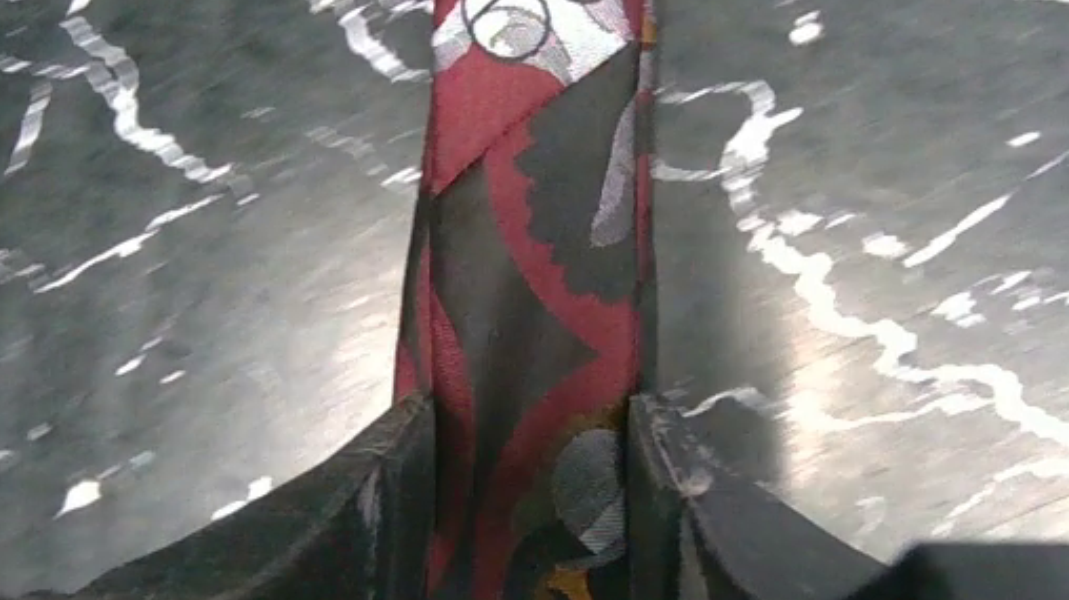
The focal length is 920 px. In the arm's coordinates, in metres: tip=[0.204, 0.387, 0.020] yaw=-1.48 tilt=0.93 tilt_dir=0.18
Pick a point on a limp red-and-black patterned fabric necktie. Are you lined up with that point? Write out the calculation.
Limp red-and-black patterned fabric necktie: at (525, 283)
Spot straight below the gripper: (526, 412)
Gap right in the picture ~ 0.001 m
Gap up in the picture ~ 0.021 m
Picture right, in the arm's axes = (cos(yaw), sin(yaw)) = (cos(-1.48), sin(-1.48)) = (0.091, -0.996)
Picture up, in the arm's axes = (-sin(yaw), cos(yaw)) = (0.996, 0.091)
Move = gap right * picture right + gap up * picture up = 0.001 * (0.091, -0.996) + 0.021 * (0.996, 0.091) = (0.021, 0.001) m
Target = tip + move = (0.204, 0.387) + (0.021, 0.001) = (0.225, 0.388) m
Length of the move = sqrt(0.021**2 + 0.001**2) = 0.021 m
Lined up (within 0.02 m)? 0.021 >= 0.02, so no
